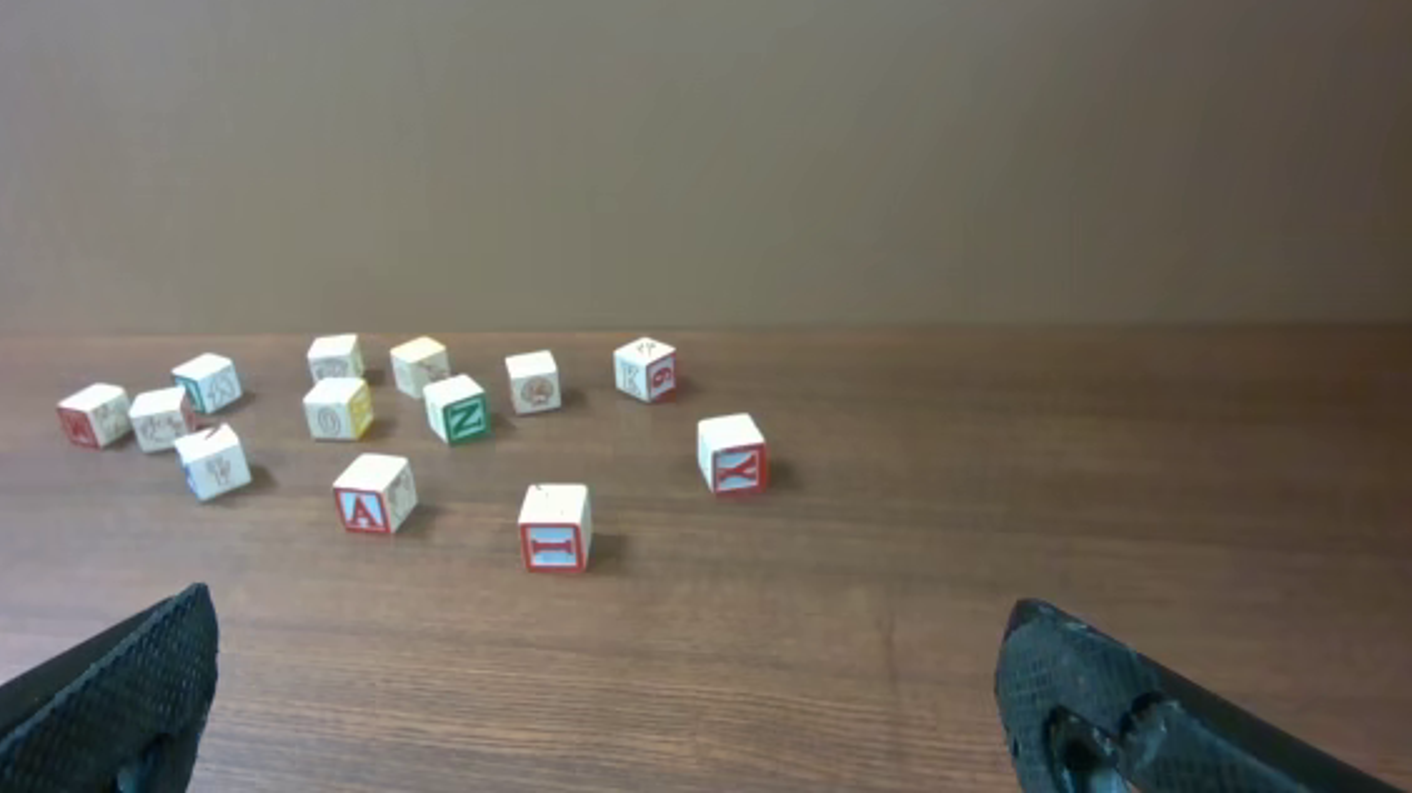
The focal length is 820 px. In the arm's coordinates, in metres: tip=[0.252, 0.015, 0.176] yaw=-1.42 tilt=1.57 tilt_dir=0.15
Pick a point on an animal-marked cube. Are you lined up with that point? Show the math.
Animal-marked cube: pixel (557, 506)
Spot straight below the gripper: below the image
Gap right in the image ≈ -0.035 m
Gap up in the image ≈ 0.245 m
Image right, in the arm's axes = (cos(yaw), sin(yaw)) = (cos(-1.42), sin(-1.42)) = (0.150, -0.989)
Image up, in the arm's axes = (-sin(yaw), cos(yaw)) = (0.989, 0.150)
Move = gap right · image right + gap up · image up = -0.035 · (0.150, -0.989) + 0.245 · (0.989, 0.150) = (0.237, 0.071) m
New position = tip + move = (0.252, 0.015) + (0.237, 0.071) = (0.489, 0.086) m
Length of the move = √(0.237² + 0.071²) = 0.247 m
Lined up (within 0.02 m)? 0.247 ≥ 0.02, so no
